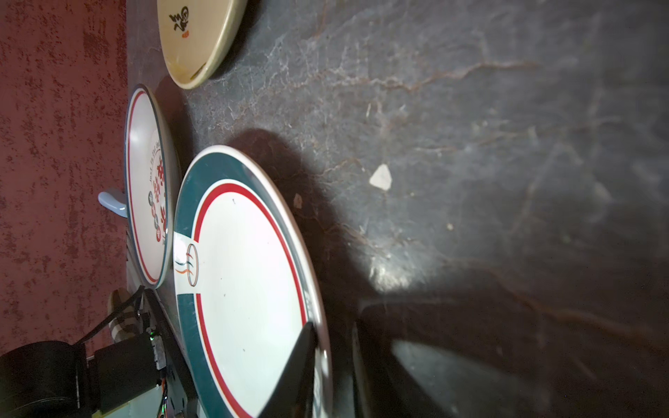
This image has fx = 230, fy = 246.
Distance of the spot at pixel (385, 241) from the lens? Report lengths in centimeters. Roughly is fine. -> 9 centimeters.
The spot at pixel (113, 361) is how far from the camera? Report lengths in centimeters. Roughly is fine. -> 25 centimeters.
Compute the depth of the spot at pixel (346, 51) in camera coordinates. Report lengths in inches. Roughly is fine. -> 4 inches.
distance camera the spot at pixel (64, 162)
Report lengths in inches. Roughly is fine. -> 16 inches.
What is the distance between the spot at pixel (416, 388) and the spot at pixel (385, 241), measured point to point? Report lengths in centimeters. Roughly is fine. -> 5 centimeters.
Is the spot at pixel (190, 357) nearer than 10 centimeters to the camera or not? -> No.
